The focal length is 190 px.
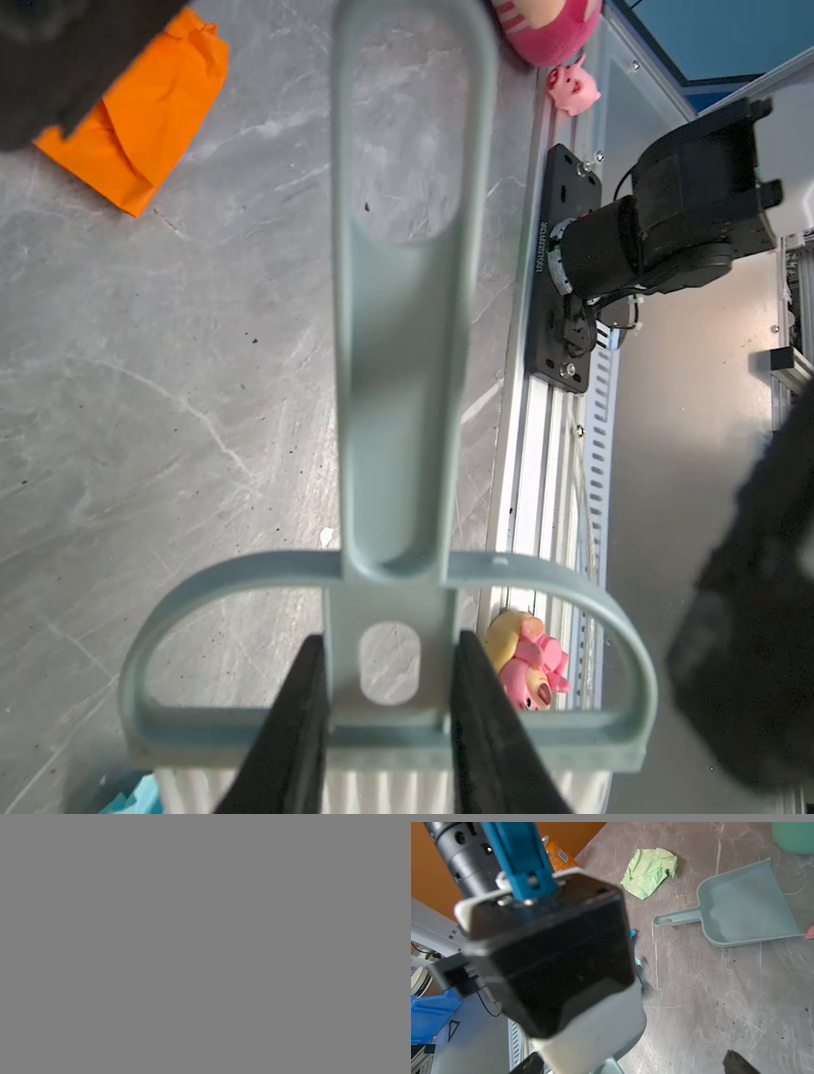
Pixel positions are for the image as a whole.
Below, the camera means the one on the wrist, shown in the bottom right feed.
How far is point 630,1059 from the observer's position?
289 millimetres

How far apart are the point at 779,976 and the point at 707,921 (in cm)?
12.3

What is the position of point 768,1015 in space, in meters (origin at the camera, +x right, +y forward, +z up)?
(0.186, 0.208, -0.075)

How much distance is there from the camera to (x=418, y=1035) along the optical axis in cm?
70.0

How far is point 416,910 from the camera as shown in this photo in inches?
13.27

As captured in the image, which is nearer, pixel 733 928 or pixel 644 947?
pixel 733 928

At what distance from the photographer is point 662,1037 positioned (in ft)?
0.895

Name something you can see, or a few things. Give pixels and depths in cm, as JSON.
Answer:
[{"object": "dustpan", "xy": [748, 905], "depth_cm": 27.1}, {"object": "light green scrap", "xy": [649, 872], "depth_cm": 40.3}]

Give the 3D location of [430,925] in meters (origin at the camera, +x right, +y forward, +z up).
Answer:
(-0.295, 0.351, 0.034)

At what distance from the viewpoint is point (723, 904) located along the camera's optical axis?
0.296m

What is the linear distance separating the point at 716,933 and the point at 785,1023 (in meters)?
0.138

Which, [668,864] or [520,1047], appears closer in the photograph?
[668,864]

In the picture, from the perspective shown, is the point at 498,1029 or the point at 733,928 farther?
the point at 498,1029

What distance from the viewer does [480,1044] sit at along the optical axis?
0.551m

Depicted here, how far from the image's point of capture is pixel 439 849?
4.83 inches

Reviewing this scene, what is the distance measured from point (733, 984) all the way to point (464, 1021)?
0.767 metres

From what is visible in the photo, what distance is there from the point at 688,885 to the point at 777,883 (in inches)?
5.44

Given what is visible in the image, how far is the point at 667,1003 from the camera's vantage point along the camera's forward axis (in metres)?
0.287
